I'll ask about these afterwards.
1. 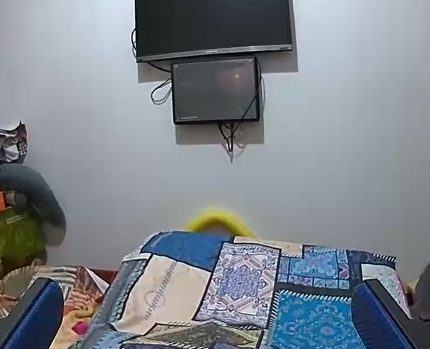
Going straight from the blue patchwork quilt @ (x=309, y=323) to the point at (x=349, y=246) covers 3.2 ft.
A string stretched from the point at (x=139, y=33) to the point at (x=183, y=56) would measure 0.8 ft.
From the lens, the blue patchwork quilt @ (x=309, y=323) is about 2.4 ft away.
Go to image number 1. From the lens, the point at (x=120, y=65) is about 5.6 ft away.
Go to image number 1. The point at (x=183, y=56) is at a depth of 5.1 ft.
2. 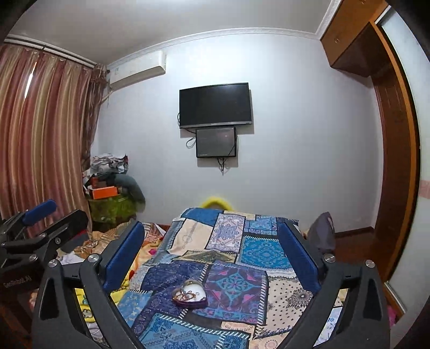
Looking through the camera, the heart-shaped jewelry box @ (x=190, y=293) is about 1.3 ft away.
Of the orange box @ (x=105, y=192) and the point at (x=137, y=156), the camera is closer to the orange box @ (x=105, y=192).
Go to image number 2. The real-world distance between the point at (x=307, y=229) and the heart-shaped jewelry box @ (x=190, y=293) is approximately 5.4 ft.
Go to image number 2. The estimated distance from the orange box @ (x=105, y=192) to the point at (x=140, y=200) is 1.6 ft.
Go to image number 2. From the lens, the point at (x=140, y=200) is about 6.1 ft away.
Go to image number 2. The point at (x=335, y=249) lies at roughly 4.1 ft from the camera.
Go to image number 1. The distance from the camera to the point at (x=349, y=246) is 5.3 ft.
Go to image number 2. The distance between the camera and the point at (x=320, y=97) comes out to 4.4 ft.
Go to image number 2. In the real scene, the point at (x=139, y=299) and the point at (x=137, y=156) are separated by 5.7 ft, point to point.
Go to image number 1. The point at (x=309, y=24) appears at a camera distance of 4.9 ft.
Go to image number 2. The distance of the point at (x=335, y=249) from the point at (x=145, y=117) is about 8.6 ft.
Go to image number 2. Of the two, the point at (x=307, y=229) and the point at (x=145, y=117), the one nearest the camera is the point at (x=307, y=229).
